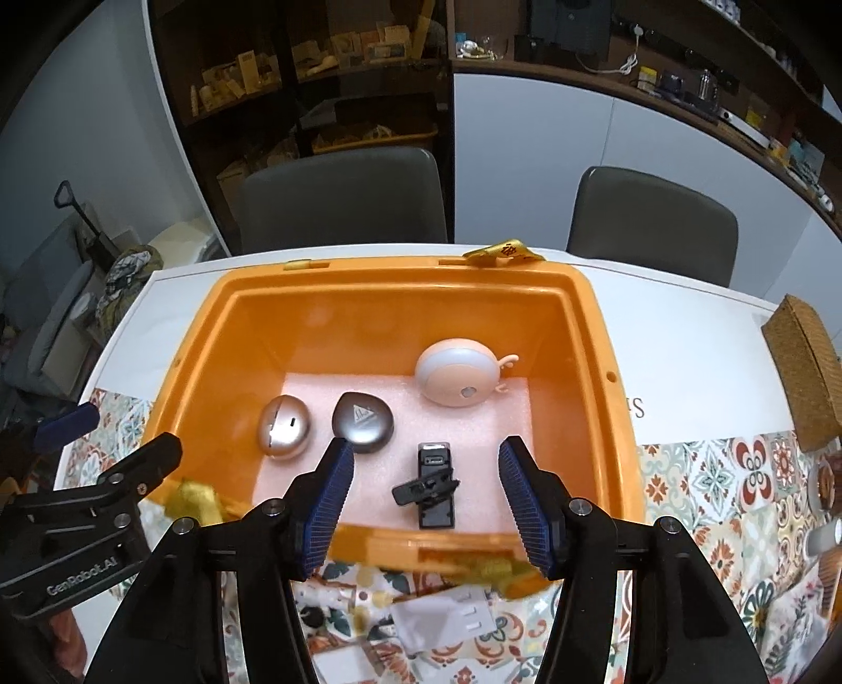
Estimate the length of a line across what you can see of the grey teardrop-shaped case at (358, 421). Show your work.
Actual size ≈ 5.6 cm
Endpoints: (334, 409), (391, 437)
Size in pixels = sqrt((391 - 334)^2 + (437 - 409)^2) = 64 px
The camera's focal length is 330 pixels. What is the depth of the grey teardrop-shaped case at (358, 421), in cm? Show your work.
Depth = focal length * actual size / size in pixels = 330 * 5.6 / 64 = 28.9 cm
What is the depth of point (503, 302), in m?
0.23
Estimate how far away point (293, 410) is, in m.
0.28
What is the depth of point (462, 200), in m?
0.78
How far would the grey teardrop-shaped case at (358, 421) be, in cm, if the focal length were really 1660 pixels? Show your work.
Depth = focal length * actual size / size in pixels = 1660 * 5.6 / 64 = 145.2 cm
